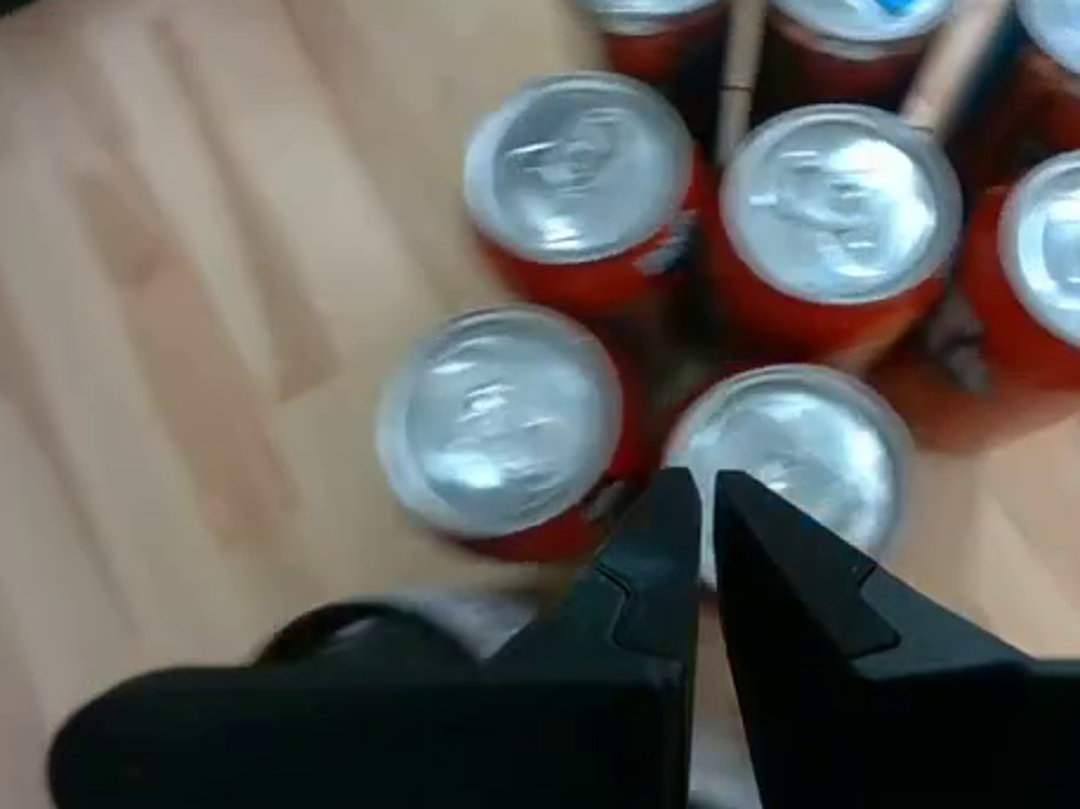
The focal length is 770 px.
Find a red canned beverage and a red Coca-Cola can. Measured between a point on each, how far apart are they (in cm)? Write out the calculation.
Red canned beverage: pixel (857, 10), depth ≈ 19.0 cm
Red Coca-Cola can: pixel (831, 246), depth ≈ 18.6 cm
Difference in the image plane ≈ 6.0 cm
Depth difference = 19.0 - 18.6 = 0.4 cm
Total distance = √(difference in the image plane² + depth difference²) = √(6.0² + 0.4²) = 6.0 cm
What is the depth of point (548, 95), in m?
0.20
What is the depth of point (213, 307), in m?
0.37
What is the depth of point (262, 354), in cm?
36.0
